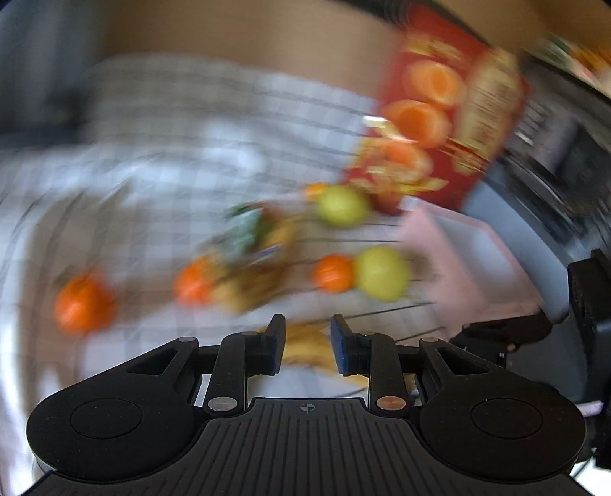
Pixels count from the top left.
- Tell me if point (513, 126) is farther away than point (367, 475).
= yes
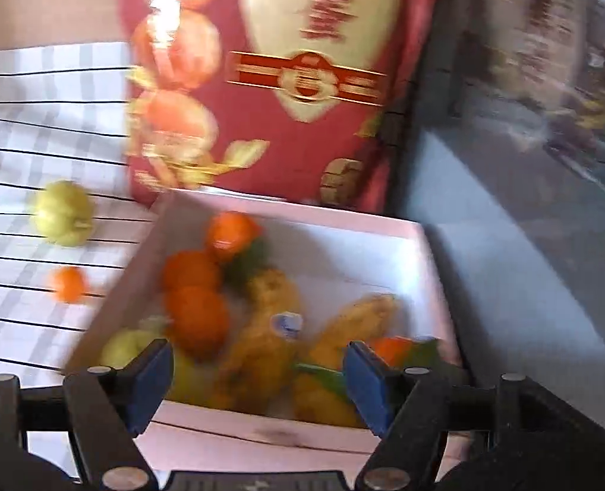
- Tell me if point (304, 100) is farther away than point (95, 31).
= no
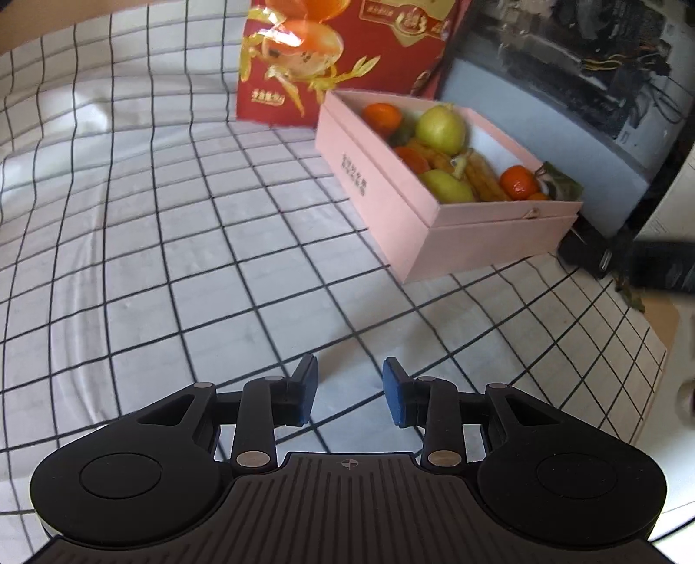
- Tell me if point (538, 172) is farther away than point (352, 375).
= yes
